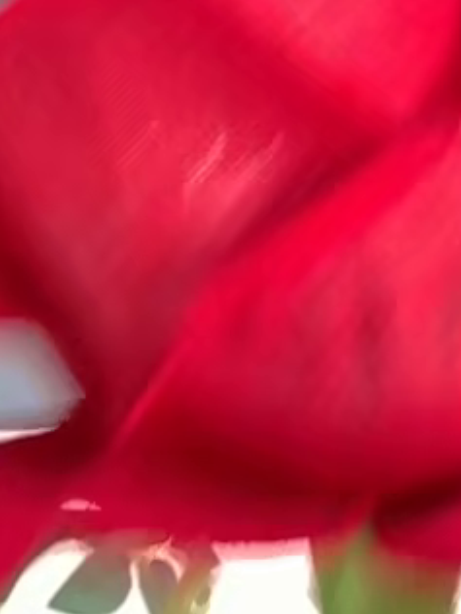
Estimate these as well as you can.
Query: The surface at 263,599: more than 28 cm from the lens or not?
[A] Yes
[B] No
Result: A
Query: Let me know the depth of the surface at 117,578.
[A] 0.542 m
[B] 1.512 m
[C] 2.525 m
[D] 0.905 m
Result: A
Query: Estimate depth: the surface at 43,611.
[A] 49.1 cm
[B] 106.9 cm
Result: A
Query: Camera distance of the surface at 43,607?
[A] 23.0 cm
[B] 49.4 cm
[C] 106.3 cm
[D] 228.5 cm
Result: B
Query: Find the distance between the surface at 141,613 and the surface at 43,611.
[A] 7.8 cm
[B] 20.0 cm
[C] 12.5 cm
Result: A
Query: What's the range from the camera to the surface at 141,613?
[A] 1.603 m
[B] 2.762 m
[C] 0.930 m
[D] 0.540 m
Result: D
